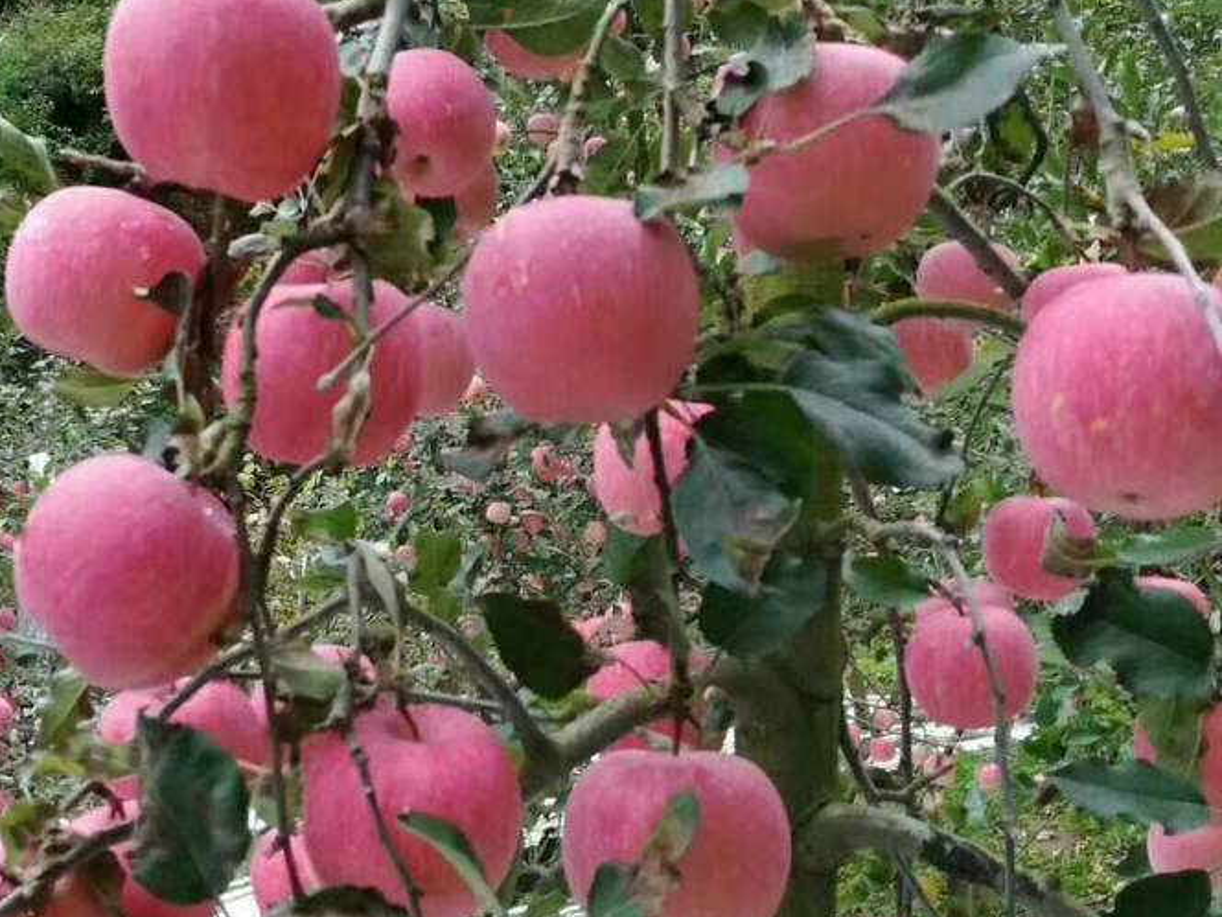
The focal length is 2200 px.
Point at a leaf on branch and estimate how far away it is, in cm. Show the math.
Position in the image: (188, 814)
Endpoints: (172, 719), (195, 903)
Size in the image = sqrt((195 - 172)^2 + (903 - 719)^2) = 185 px
Physical size ≈ 5.8 cm
Distance from the camera = focal length * physical size / size in the image = 2200 * 5.8 / 185 = 69.0 cm
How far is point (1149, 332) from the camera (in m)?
0.722
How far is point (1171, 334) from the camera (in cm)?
71.9
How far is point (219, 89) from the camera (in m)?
0.708
